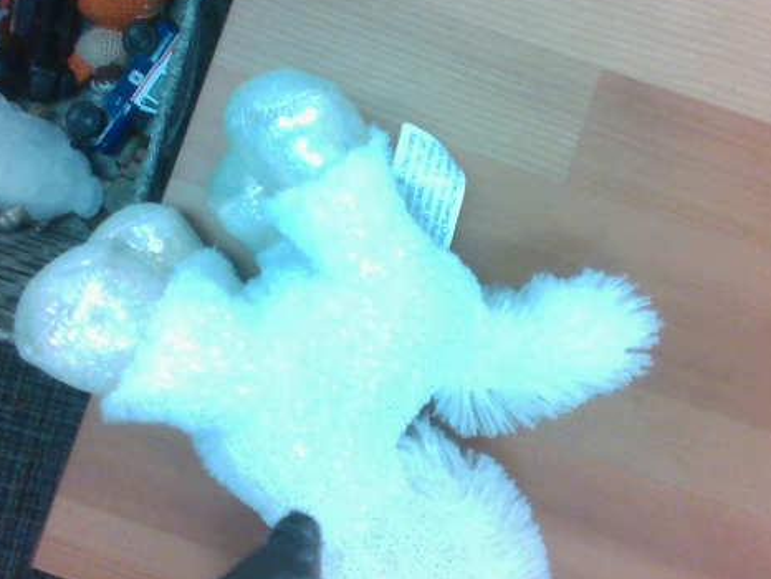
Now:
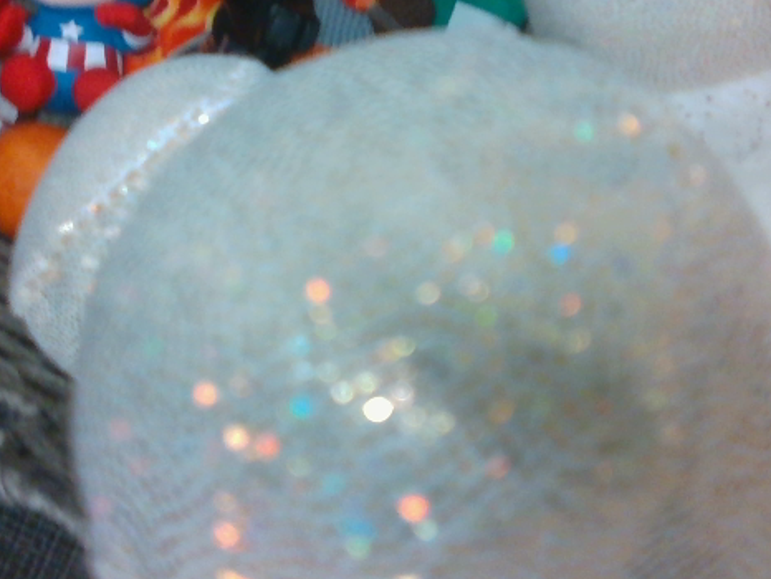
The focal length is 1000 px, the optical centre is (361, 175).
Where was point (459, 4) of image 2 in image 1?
out of view
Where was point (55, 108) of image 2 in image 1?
out of view
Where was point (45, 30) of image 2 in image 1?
out of view
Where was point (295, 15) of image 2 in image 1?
out of view
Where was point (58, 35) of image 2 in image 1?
out of view
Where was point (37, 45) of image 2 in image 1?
out of view
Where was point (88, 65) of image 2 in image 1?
out of view
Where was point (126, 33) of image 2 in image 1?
out of view
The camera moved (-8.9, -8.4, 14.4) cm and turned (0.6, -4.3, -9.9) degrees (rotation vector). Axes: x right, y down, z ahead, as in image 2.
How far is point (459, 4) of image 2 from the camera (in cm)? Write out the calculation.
In image 1: out of view, so can't triangulate
Depth by eye ≈ 64.0 cm
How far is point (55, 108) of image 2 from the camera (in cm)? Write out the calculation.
In image 1: out of view, so can't triangulate
Depth by eye ≈ 66.8 cm
